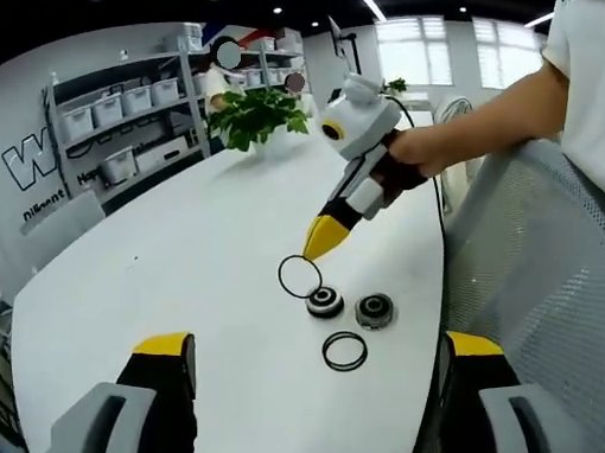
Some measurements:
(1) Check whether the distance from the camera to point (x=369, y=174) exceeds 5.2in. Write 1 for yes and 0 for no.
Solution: 1
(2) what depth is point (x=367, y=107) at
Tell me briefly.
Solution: The z-distance from the camera to point (x=367, y=107) is 8.9in.
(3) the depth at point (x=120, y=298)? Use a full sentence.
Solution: Seen from the camera, point (x=120, y=298) lies at a depth of 14.4in.
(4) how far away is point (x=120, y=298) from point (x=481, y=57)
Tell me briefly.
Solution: Between point (x=481, y=57) and point (x=120, y=298), the distance is 249.6in.
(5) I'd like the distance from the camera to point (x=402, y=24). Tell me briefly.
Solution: The picture puts point (x=402, y=24) at a depth of 153.1in.
